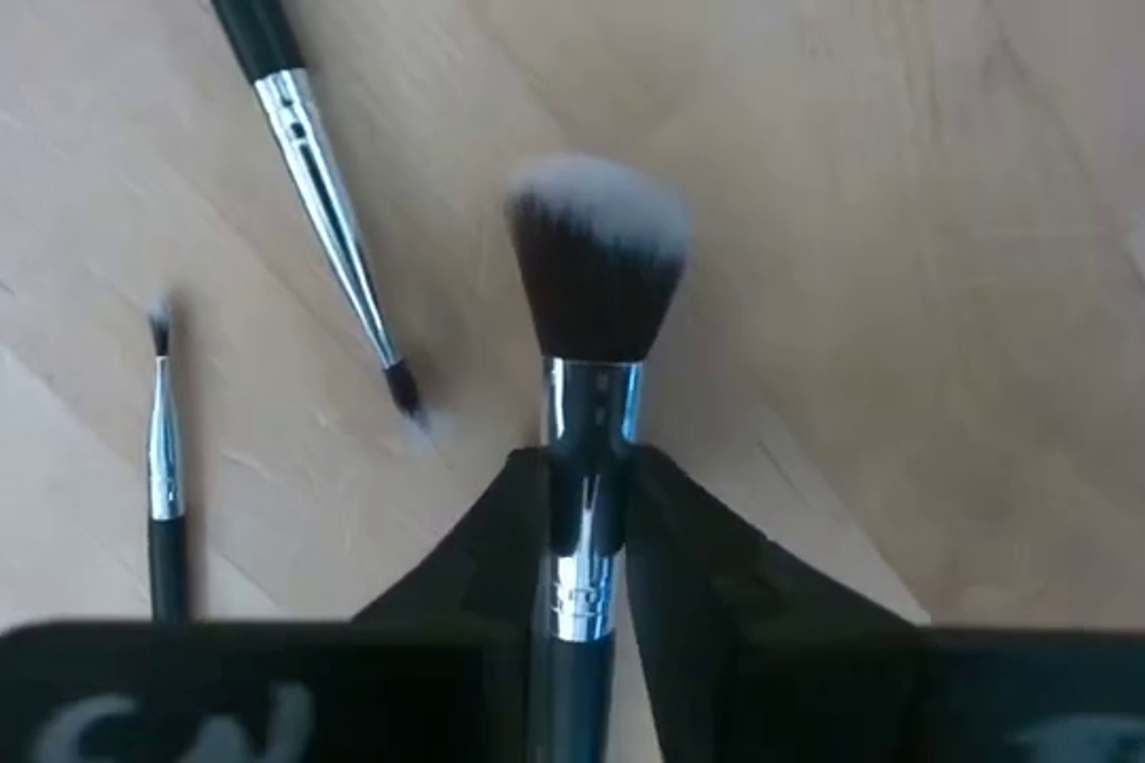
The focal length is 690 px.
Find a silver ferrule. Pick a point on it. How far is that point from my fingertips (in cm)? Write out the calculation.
Where the fingertips would meet: at (587, 496), depth ≈ 10.9 cm
Silver ferrule: at (285, 92), depth ≈ 8.2 cm
Ahead = object depth − fingertip depth = 8.2 − 10.9 = -2.7 cm
Right of the fingertips ≈ -3.8 cm
Down from the fingertips ≈ -5.3 cm
Straight-line distance = √(ahead² + right² + down²) = √((-2.7)² + (-3.8)² + (-5.3)²) = 7.1 cm
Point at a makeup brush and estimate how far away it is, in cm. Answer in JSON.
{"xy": [596, 219], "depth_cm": 8.2}
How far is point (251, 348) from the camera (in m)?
0.096
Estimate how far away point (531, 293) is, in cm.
8.6
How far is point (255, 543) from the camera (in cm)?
10.8
